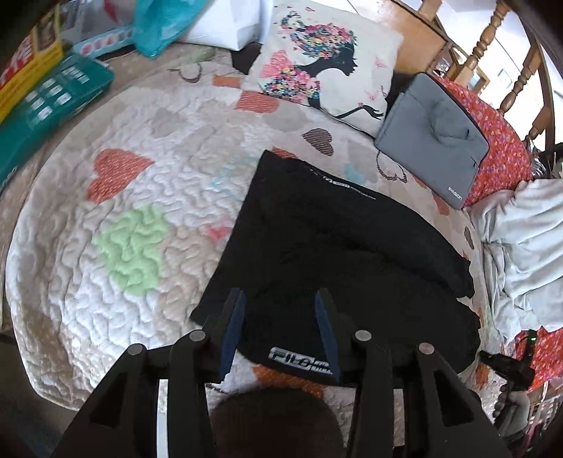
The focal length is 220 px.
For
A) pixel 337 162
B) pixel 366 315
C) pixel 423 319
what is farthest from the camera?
pixel 337 162

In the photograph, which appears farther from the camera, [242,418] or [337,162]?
[337,162]

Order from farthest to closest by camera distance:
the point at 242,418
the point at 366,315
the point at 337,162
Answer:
the point at 337,162, the point at 366,315, the point at 242,418

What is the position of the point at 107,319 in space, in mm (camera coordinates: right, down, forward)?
(-165, 79, 146)

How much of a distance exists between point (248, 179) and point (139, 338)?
24.3cm

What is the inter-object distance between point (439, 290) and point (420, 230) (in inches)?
4.63

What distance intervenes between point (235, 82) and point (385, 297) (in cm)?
52.8

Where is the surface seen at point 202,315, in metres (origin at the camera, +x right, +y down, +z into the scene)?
(-0.071, 0.072, 0.180)

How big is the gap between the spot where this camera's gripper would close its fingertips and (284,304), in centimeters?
8.0

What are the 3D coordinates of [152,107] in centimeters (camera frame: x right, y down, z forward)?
(-20.6, -21.0, 25.8)

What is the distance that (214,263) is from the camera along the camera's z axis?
0.703ft

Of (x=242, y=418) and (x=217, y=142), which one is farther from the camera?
(x=217, y=142)

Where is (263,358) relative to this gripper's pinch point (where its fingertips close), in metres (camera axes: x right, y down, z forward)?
(-0.015, 0.078, 0.047)

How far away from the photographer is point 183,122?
294mm

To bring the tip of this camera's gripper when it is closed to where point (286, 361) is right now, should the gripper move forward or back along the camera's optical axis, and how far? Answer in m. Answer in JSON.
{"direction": "forward", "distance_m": 0.050}

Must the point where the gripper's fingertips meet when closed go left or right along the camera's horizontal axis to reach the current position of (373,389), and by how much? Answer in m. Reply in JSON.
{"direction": "right", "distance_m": 0.028}

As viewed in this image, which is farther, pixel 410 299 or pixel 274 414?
pixel 410 299

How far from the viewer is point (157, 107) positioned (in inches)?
10.41

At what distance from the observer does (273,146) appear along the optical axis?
1.166ft

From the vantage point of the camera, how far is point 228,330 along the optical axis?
0.080 metres

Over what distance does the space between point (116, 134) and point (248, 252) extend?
258mm

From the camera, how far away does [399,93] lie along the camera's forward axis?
0.409 meters

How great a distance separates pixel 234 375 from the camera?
17.8cm

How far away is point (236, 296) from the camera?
4.07 inches

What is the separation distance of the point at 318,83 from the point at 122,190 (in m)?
0.450

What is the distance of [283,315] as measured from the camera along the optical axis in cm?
20.0

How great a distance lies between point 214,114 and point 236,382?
40.8 centimetres
